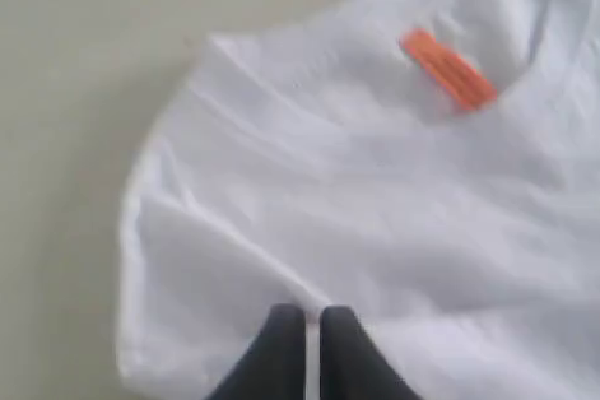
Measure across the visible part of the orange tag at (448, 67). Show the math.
True size ≈ 1.3 cm
Edges: (437, 80), (459, 57)
Size in pixels = √((459 - 437)² + (80 - 57)²) = 32 px
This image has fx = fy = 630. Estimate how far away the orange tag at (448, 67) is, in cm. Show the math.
Distance from the camera = focal length · true size / size in pixels = 630 · 1.3 / 32 = 25.6 cm
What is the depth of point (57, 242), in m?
0.204
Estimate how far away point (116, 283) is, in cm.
20.3
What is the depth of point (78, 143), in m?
0.214
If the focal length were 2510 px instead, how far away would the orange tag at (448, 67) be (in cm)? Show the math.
Distance from the camera = focal length · true size / size in pixels = 2510 · 1.3 / 32 = 102.0 cm
